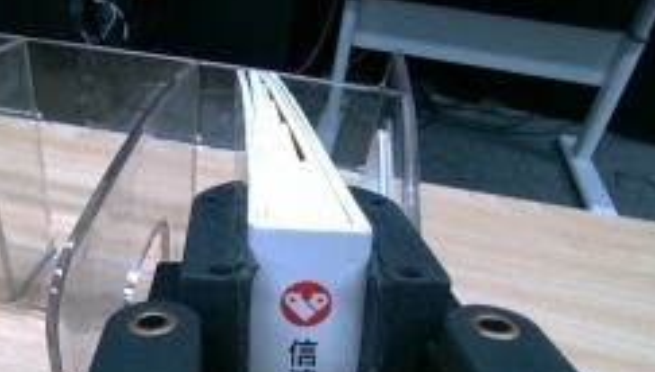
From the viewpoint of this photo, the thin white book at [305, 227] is 82 millimeters away.
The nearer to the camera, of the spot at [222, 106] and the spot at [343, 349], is the spot at [343, 349].
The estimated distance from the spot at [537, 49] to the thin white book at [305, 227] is 1760 millimeters.
